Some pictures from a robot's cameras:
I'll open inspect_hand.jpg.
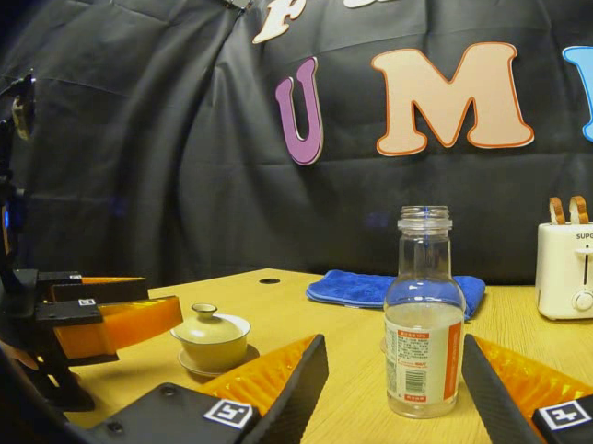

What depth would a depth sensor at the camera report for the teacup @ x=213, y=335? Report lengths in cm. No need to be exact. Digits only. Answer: 27
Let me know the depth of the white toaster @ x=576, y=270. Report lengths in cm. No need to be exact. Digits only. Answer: 25
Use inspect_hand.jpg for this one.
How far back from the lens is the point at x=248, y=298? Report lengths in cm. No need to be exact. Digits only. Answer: 62
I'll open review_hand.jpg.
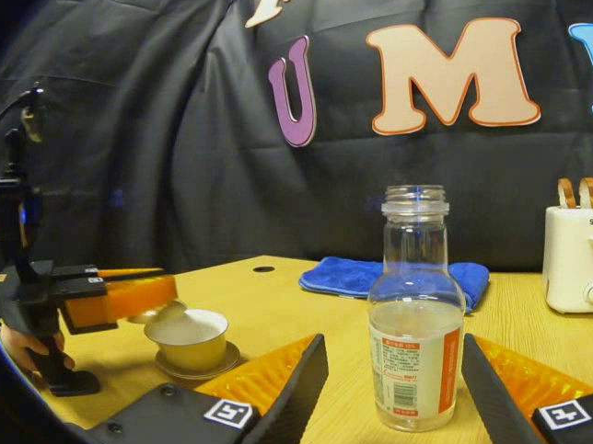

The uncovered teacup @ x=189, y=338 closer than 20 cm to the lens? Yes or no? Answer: No.
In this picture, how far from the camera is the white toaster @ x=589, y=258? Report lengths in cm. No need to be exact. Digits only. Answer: 22
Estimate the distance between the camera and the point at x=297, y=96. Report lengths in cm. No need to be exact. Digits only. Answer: 76
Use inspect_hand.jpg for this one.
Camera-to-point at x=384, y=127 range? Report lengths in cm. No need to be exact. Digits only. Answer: 67
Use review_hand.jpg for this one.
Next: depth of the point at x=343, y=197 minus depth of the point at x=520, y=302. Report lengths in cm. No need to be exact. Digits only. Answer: 39
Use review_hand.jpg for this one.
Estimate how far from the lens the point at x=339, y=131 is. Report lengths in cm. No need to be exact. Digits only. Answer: 70
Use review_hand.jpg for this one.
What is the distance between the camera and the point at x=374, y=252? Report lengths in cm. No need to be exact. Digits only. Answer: 69
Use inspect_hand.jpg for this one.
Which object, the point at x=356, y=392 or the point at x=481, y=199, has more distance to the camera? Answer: point at x=481, y=199
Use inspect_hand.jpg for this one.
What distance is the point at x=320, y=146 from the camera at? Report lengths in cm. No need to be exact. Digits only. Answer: 79
